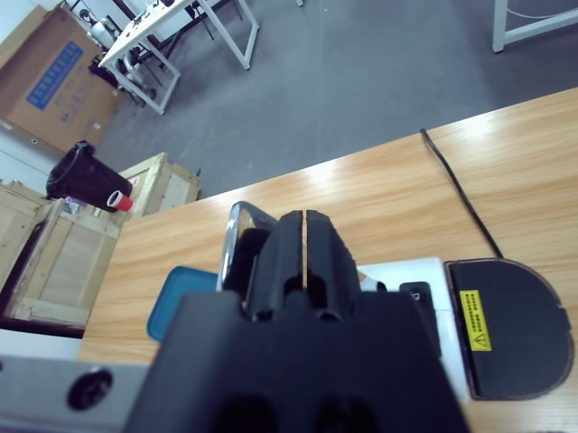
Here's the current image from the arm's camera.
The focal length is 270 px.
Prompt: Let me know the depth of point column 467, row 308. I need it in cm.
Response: About 21.5 cm

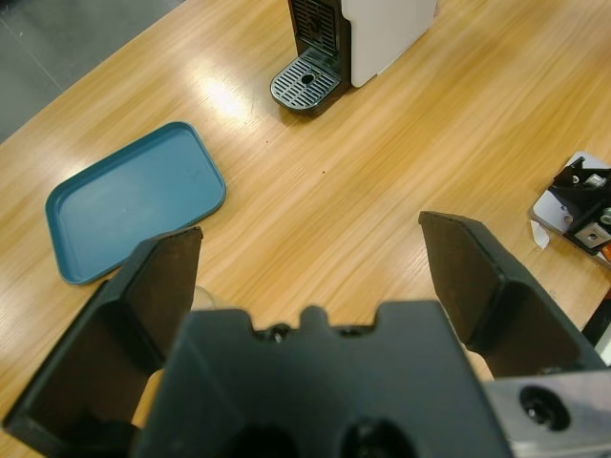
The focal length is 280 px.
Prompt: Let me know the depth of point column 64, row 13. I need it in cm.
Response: About 201.9 cm

